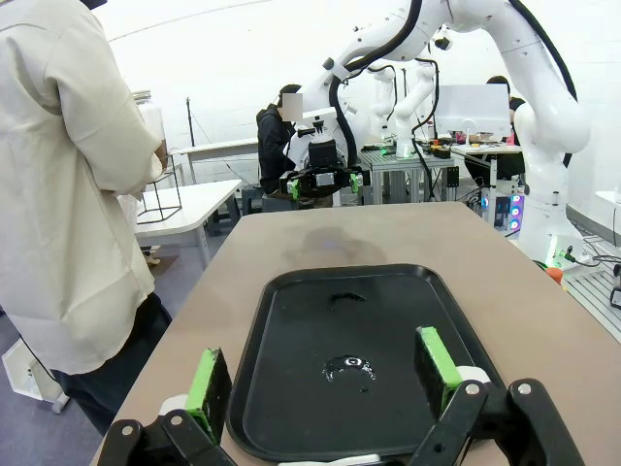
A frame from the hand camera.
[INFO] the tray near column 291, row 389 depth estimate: 34.7 cm
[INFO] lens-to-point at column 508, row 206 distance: 256.6 cm
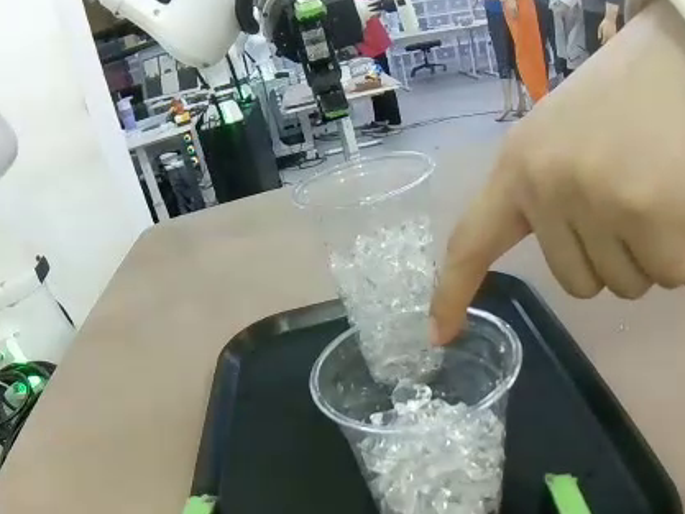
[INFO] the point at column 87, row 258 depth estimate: 182.5 cm
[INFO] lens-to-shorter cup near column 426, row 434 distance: 22.2 cm
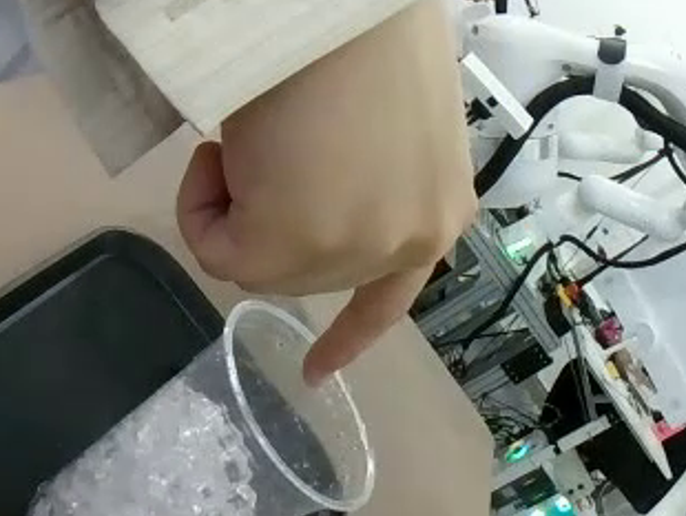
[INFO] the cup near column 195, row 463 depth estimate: 29.0 cm
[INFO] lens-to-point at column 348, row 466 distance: 32.9 cm
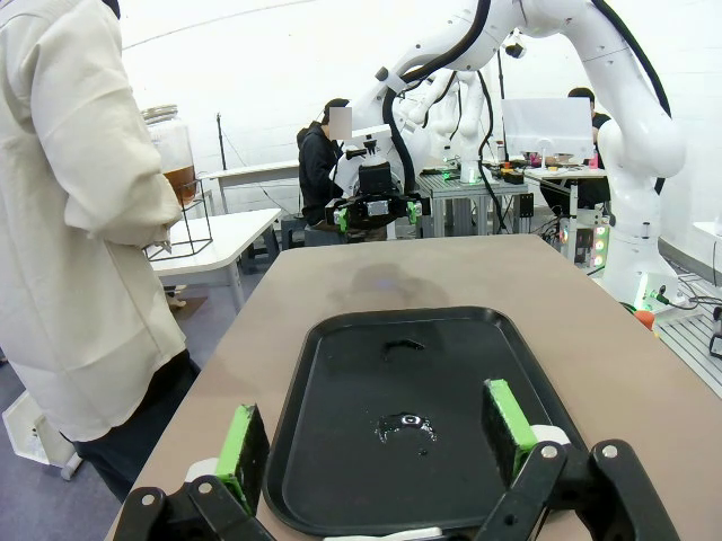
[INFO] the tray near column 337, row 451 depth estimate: 34.9 cm
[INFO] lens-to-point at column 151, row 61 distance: 334.1 cm
